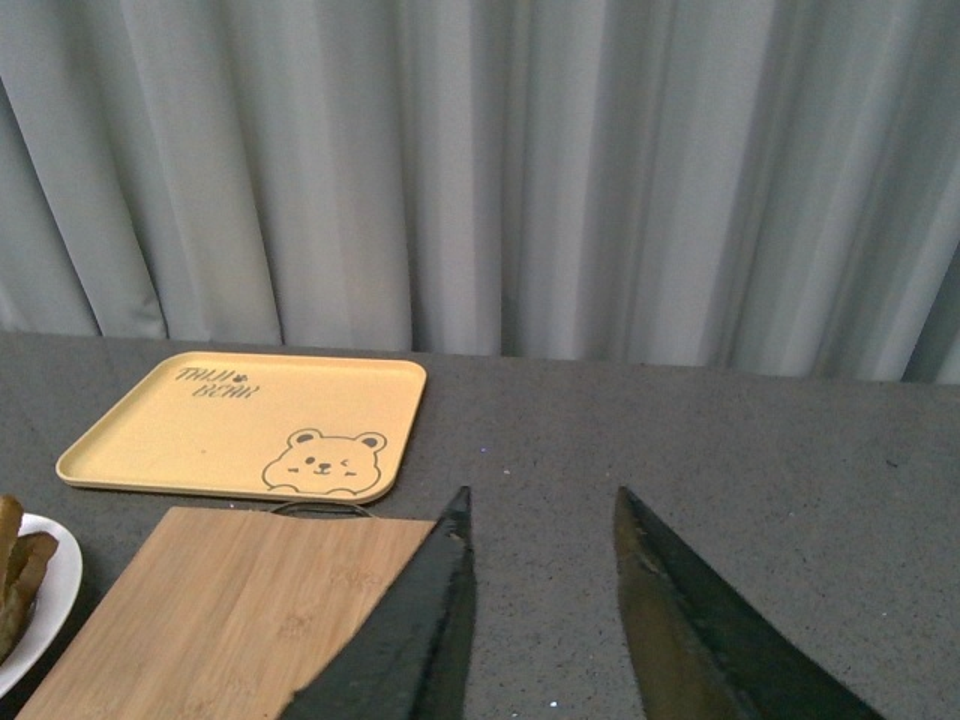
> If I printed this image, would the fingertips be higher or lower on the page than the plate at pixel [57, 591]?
higher
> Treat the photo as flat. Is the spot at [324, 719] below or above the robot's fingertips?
below
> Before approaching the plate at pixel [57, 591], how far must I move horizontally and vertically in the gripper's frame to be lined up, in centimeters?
left by 29.1 cm, down by 25.7 cm
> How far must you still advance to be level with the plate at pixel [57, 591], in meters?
0.190 m
